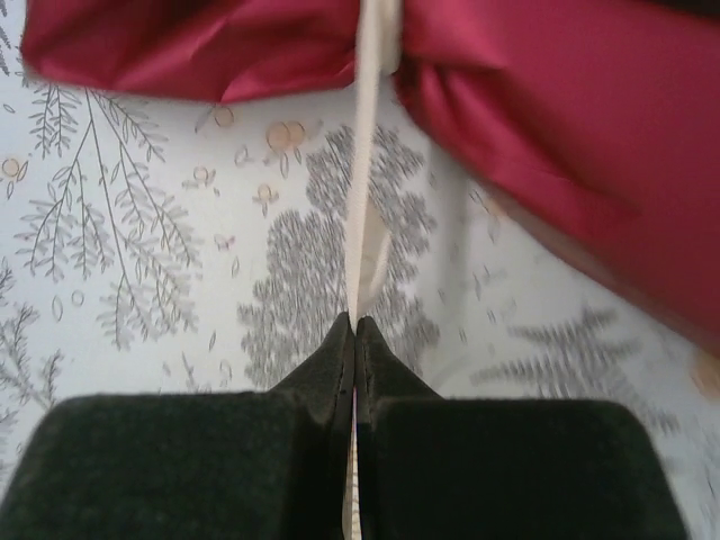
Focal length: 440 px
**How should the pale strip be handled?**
Keep a firm grip on it and pull slowly and smoothly so it doesn't slip or tear.

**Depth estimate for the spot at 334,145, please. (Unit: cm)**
18.7 cm

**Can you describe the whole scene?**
A dark two-fingered gripper is closed on a thin, pale ribbon or strap that stretches up to some shiny red fabric. Beneath them is a white surface printed with gray leafy sprigs and small orange-tan circles.

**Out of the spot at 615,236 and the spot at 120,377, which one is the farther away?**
The spot at 120,377

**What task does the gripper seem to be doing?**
Pulling a ribbon or strap

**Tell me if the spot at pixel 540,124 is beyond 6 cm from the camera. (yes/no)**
Yes

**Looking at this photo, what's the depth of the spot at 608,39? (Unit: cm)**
12.1 cm

